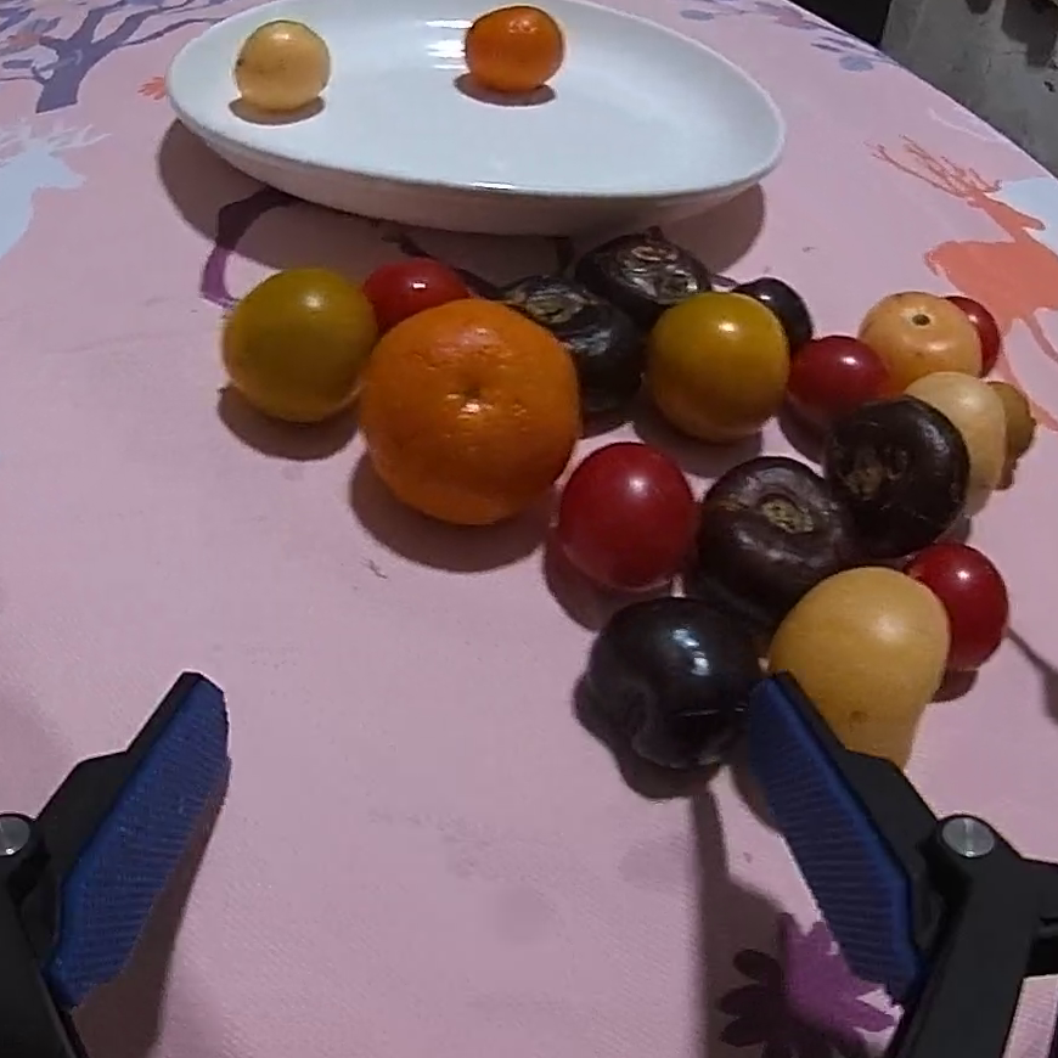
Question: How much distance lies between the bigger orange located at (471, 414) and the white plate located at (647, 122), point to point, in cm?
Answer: 24.2

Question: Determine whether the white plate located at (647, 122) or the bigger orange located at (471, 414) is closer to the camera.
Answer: bigger orange

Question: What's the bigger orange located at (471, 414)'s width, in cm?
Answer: 4.6

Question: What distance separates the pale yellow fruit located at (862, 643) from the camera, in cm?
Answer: 11.4

